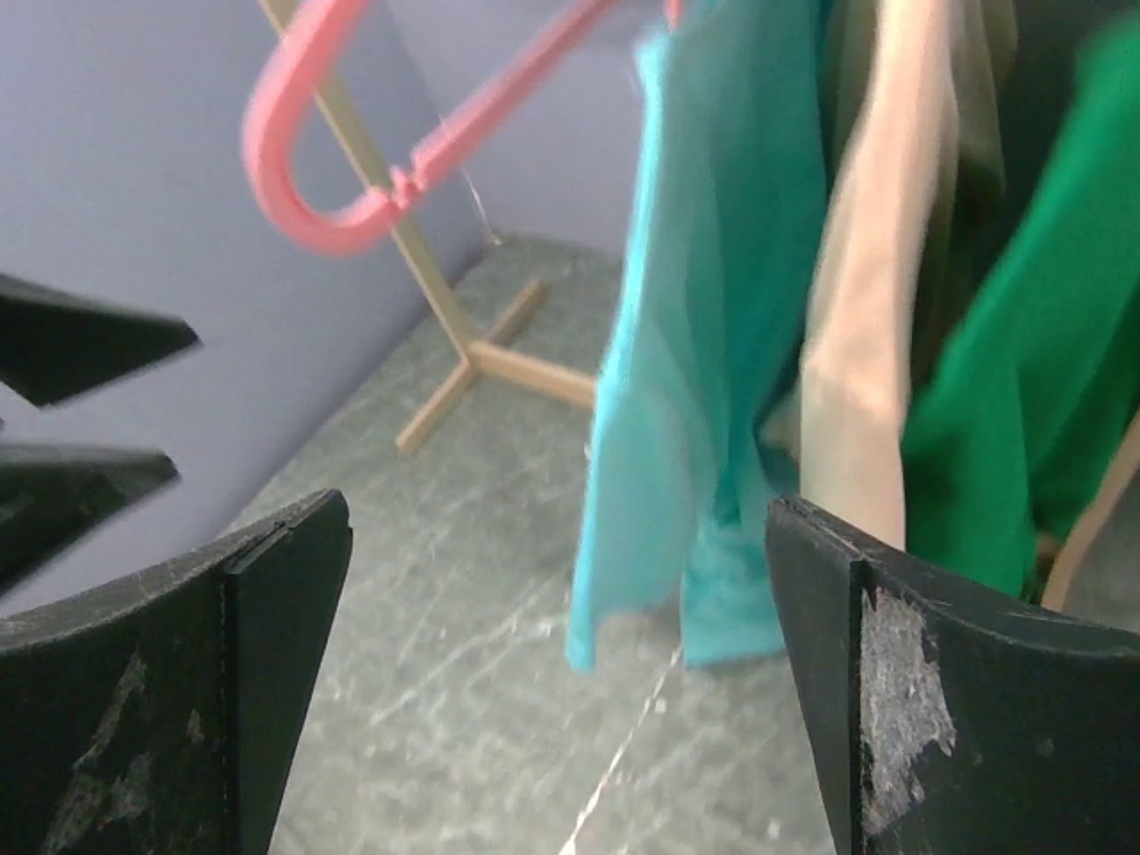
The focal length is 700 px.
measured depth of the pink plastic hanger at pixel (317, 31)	0.27 m.
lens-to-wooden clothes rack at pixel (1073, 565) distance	0.50 m.
